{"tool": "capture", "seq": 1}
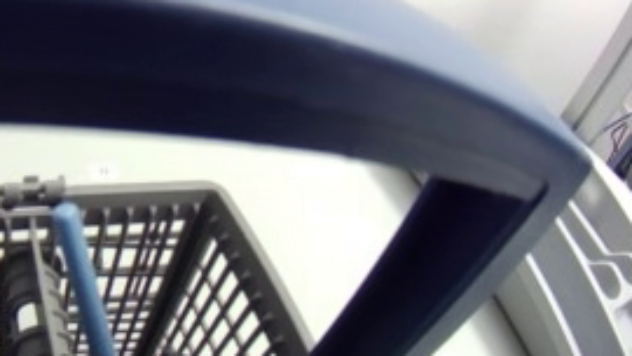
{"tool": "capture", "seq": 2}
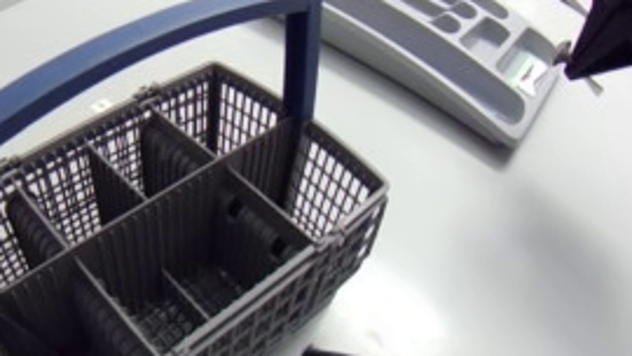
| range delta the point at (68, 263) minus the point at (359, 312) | -14.9 cm. |
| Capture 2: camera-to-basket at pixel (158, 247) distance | 28.3 cm. |
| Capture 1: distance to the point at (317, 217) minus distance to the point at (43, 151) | 6.5 cm. |
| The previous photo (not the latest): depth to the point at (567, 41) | 109.4 cm. |
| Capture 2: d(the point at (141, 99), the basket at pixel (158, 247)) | 9.4 cm. |
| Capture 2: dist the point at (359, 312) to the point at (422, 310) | 5.2 cm. |
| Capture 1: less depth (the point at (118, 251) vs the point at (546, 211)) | The point at (546, 211). |
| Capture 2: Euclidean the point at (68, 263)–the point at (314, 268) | 12.2 cm. |
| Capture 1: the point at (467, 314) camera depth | 8.5 cm. |
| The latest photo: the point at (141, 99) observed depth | 31.2 cm. |
